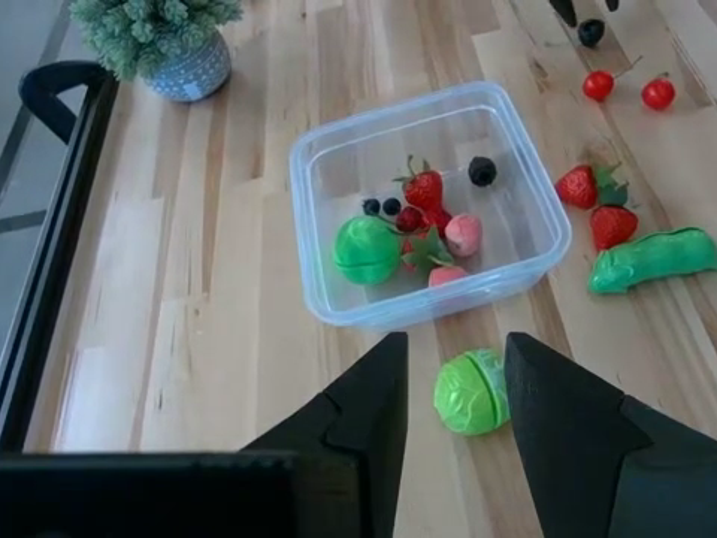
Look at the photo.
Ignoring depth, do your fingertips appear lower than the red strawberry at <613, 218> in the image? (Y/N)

Y

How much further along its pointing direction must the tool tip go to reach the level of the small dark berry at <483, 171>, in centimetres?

29.8 cm

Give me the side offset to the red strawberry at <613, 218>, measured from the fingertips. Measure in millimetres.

Right by 124 mm

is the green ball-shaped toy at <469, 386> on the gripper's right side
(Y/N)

Y

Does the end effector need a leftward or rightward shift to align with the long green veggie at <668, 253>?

Right

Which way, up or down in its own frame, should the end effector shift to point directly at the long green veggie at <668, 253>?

Down

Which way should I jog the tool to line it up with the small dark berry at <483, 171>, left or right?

Right

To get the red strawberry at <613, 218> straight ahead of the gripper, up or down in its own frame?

Down

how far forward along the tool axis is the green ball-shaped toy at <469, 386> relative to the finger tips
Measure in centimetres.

15.4 cm

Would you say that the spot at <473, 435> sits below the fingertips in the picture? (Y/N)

Y

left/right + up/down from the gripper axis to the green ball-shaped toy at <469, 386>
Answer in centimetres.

Right by 1.8 cm and down by 10.7 cm

